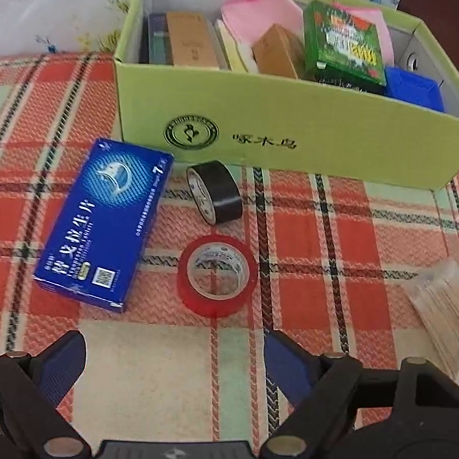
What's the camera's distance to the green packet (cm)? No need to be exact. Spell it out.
Twenty-two centimetres
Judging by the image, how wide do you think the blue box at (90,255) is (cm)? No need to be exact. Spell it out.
Six centimetres
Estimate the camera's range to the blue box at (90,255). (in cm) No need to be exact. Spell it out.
Twenty-two centimetres
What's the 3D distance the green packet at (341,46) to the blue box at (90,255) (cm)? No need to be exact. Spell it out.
Twenty-two centimetres
